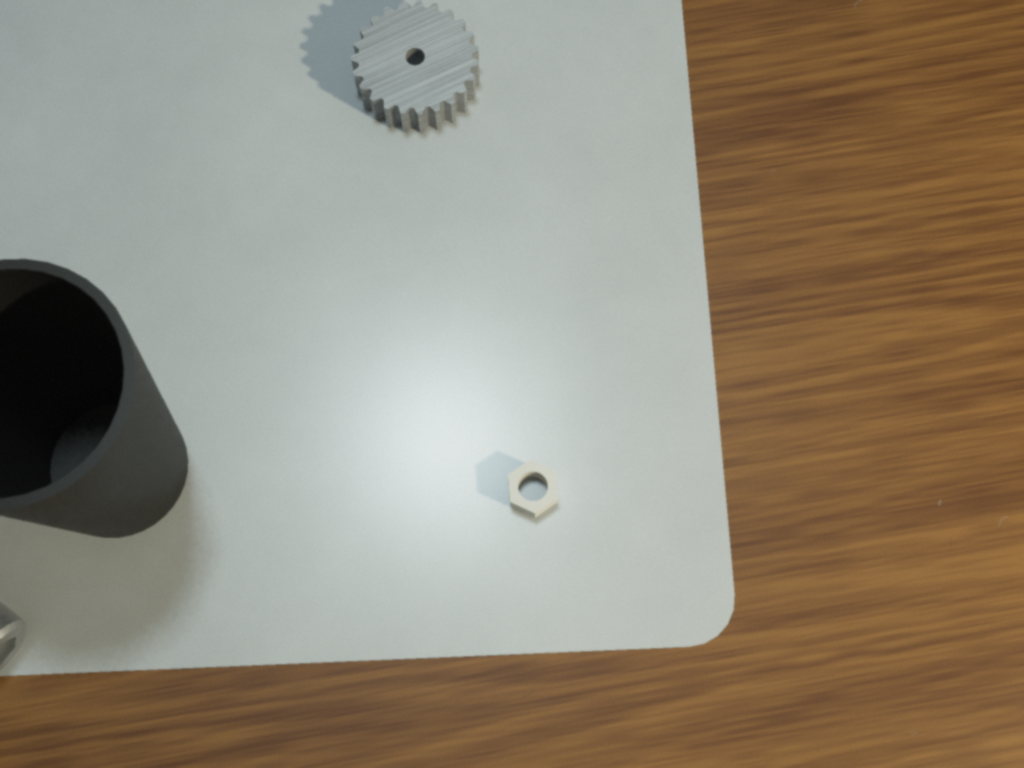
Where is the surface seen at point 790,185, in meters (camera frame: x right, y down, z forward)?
(0.102, -0.073, 0.480)

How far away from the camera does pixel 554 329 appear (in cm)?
46.4

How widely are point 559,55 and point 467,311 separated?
4.24 inches

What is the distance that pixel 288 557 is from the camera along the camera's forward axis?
441 mm

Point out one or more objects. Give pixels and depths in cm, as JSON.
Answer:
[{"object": "cup", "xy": [77, 409], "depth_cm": 44.5}, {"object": "gear", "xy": [416, 66], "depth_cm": 47.6}]

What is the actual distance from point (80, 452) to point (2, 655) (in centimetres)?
7.1

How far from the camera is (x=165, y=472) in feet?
1.351

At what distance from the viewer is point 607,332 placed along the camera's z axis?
463 mm

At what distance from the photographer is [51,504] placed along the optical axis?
0.348 metres

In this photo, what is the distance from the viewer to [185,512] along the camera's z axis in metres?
0.445

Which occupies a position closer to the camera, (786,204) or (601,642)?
(601,642)

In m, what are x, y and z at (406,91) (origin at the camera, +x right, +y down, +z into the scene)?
(-0.038, -0.106, 0.473)

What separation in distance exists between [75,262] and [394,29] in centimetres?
14.3

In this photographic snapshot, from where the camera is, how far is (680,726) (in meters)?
0.426

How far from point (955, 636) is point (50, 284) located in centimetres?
30.5

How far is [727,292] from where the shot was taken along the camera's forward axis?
468 mm

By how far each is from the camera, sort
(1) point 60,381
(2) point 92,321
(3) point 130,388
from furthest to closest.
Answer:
(1) point 60,381, (2) point 92,321, (3) point 130,388

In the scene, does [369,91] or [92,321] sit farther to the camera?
[369,91]
